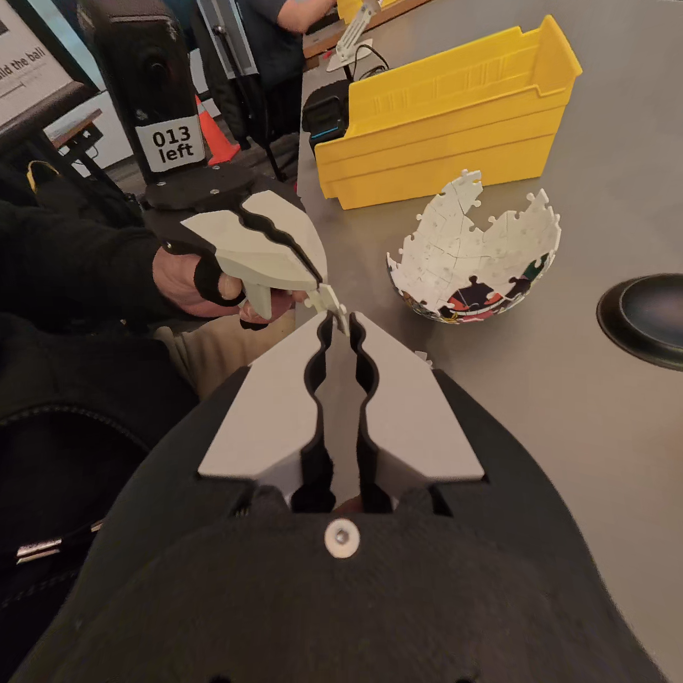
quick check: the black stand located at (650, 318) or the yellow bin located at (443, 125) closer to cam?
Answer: That would be the black stand.
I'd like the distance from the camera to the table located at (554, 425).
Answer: Roughly 20.5cm from the viewpoint.
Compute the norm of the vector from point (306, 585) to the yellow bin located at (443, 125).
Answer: About 41.6cm apart.
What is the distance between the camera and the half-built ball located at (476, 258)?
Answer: I'd say 29.3cm.
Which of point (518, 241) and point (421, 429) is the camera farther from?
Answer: The farther one is point (518, 241).
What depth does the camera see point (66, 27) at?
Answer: It's about 329.4cm away.
